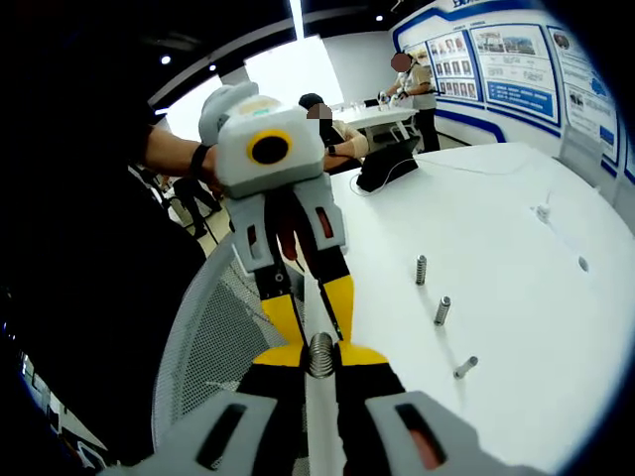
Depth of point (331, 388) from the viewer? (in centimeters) That's 23.0 centimeters.
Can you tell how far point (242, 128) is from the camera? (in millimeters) It's 99 millimeters away.
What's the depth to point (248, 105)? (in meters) Maybe 0.105 meters.
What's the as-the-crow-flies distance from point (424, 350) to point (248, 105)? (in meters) Around 0.319 meters, point to point.
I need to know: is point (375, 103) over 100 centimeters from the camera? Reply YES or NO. YES
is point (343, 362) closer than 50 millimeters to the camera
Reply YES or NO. NO
